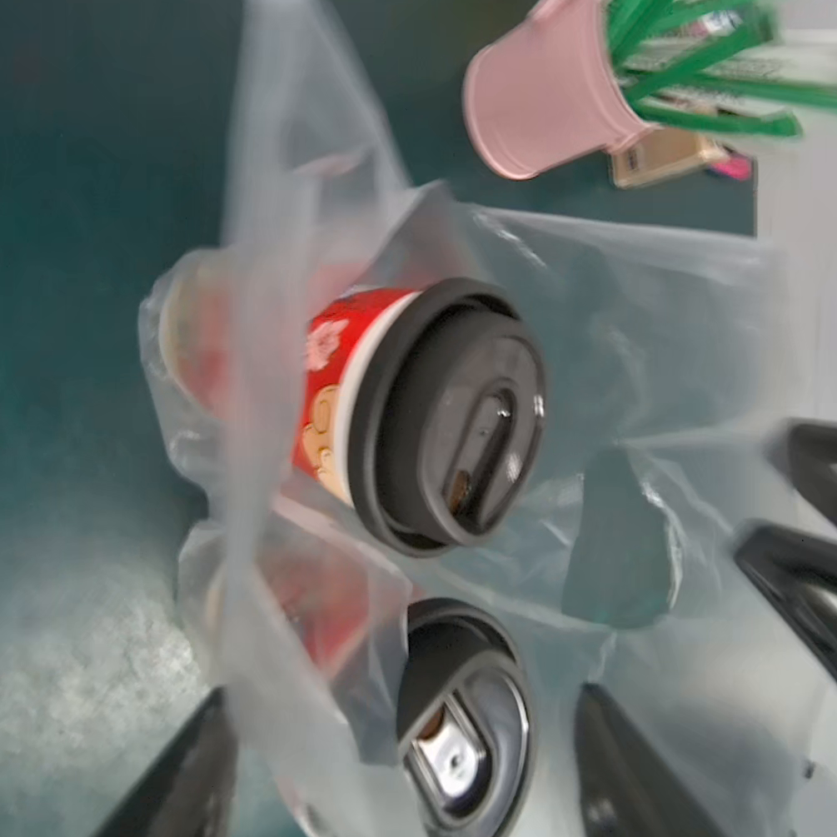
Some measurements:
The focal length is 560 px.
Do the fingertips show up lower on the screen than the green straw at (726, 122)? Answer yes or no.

Yes

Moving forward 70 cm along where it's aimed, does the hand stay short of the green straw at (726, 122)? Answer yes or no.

No

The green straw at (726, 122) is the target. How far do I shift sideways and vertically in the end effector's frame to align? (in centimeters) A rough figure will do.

right 18; up 8

